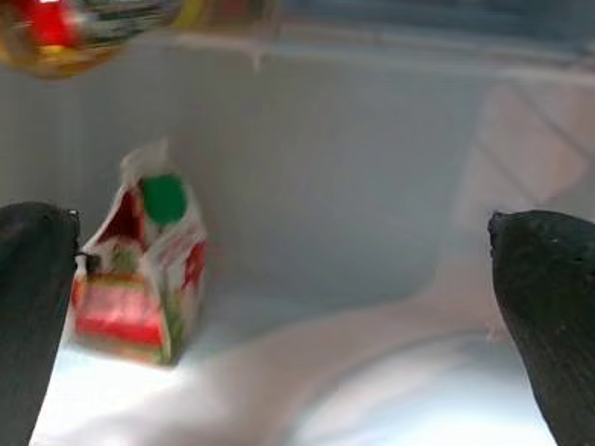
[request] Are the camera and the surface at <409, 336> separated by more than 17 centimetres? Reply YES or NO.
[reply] YES.
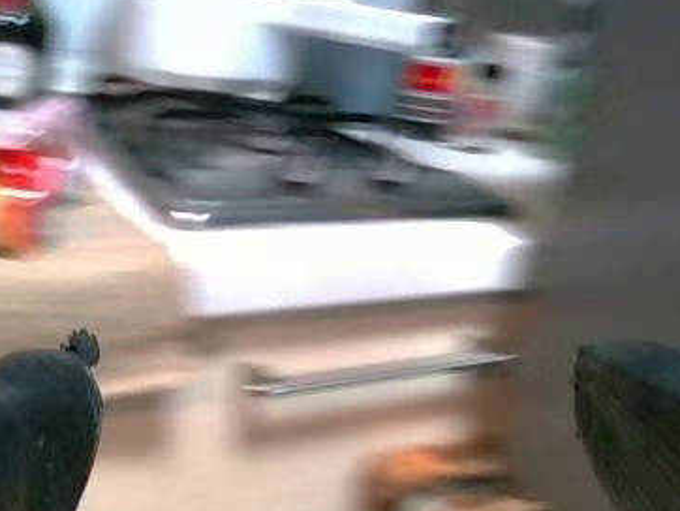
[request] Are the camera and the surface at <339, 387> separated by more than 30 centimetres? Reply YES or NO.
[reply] YES.
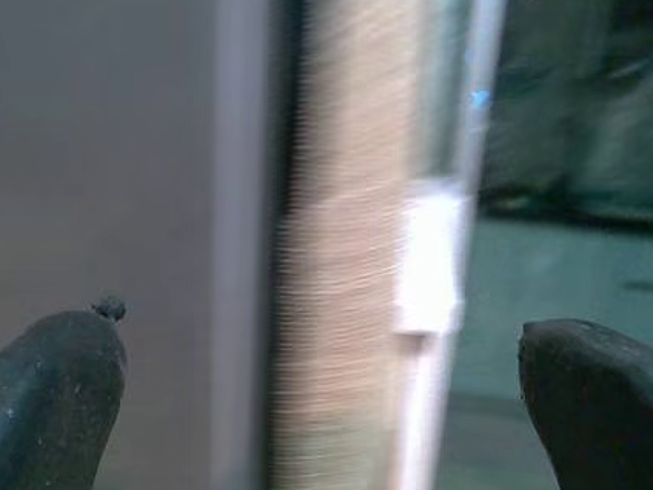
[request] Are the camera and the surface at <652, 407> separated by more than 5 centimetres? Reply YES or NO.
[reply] YES.
